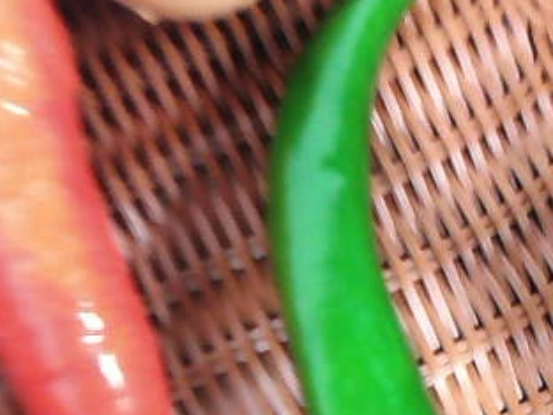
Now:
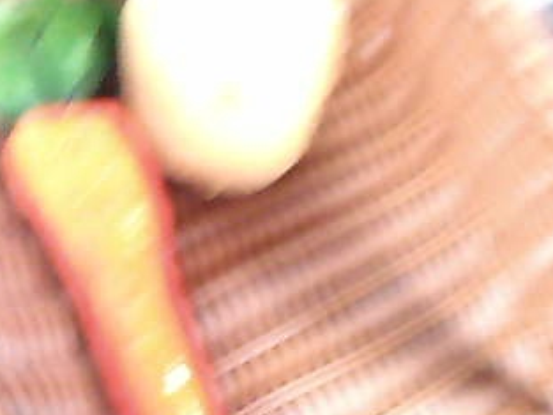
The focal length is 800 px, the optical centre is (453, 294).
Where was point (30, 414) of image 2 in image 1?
out of view
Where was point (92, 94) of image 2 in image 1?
out of view
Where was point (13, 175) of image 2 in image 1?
out of view
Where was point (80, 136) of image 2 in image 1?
out of view
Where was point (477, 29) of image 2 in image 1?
out of view
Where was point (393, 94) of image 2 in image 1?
out of view
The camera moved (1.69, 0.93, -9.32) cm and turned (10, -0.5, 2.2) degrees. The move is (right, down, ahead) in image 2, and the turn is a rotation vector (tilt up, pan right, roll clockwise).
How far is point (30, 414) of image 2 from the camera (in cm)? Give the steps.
Match in image 1: out of view, so can't triangulate
Estimated depth ~ 22.7 cm
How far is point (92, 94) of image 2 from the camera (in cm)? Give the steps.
Match in image 1: out of view, so can't triangulate
Estimated depth ~ 26.6 cm
